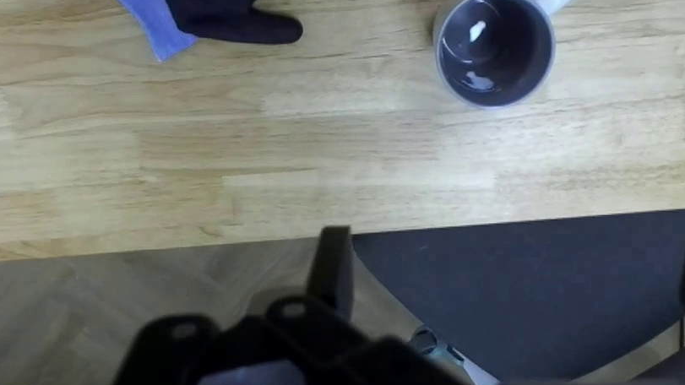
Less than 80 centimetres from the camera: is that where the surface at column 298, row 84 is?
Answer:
Yes
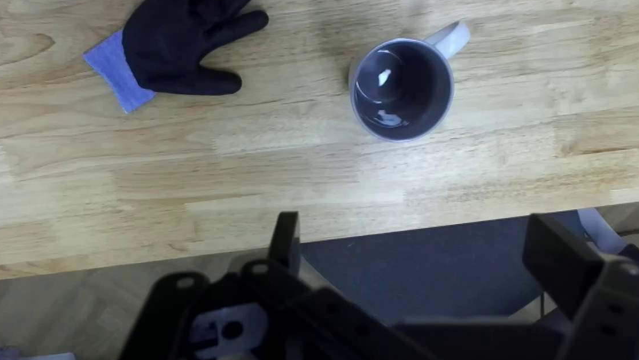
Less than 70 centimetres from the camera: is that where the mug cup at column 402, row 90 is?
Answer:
Yes
